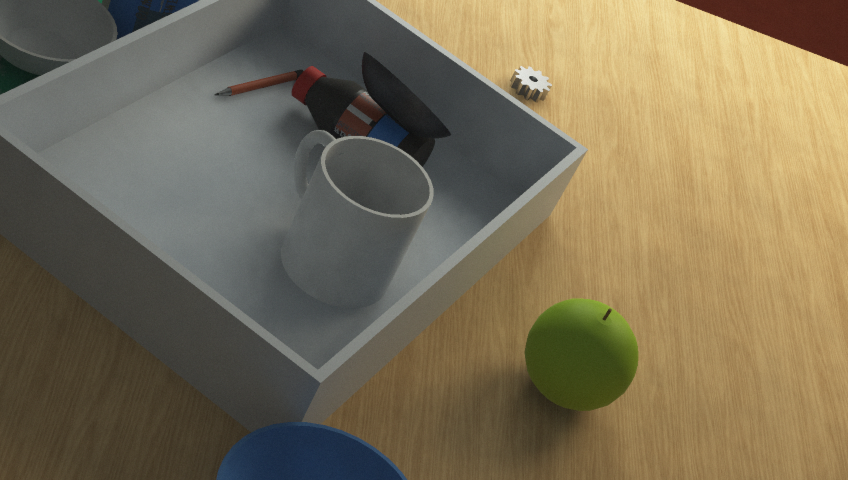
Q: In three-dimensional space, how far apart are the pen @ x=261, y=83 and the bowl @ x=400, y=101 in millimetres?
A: 161 mm
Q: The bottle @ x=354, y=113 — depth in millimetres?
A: 1225 mm
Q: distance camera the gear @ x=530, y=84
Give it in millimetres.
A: 1421 mm
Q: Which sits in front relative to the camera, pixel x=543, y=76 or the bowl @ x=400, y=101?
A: the bowl @ x=400, y=101
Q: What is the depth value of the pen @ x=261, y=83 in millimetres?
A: 1269 mm
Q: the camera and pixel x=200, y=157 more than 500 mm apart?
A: yes
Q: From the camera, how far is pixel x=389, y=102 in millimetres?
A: 1168 mm
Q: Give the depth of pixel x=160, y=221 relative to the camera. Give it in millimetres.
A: 1112 mm
